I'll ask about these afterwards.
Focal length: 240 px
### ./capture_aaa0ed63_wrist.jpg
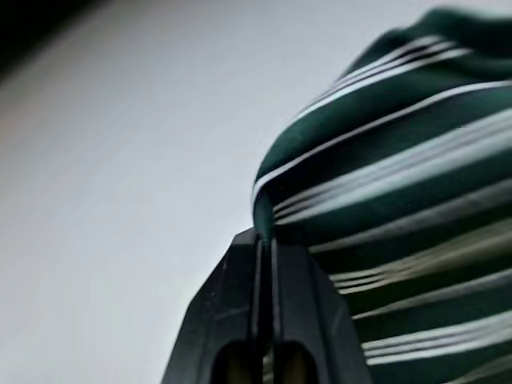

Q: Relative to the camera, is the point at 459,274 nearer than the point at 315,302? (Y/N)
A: N
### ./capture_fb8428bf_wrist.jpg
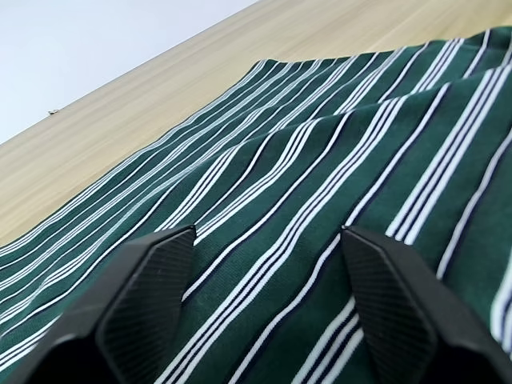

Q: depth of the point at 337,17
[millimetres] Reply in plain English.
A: The point at 337,17 sits about 316 millimeters away.
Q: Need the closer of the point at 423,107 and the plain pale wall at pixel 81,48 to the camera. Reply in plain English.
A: Should be the point at 423,107.
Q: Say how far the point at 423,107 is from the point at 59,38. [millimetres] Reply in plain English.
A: 664 millimeters
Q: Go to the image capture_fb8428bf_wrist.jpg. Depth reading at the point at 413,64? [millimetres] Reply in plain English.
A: Roughly 164 millimeters.
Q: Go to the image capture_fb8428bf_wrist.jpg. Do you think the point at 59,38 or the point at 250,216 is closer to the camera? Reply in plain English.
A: The point at 250,216 is closer to the camera.
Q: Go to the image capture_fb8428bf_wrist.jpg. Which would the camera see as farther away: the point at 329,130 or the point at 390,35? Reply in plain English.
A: The farther one is the point at 390,35.
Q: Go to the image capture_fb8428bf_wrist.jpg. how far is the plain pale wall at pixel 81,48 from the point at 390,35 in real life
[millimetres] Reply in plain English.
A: Around 595 millimeters, point to point.
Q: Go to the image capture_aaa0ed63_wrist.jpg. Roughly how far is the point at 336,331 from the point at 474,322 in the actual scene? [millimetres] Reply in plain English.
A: The distance is about 128 millimeters.
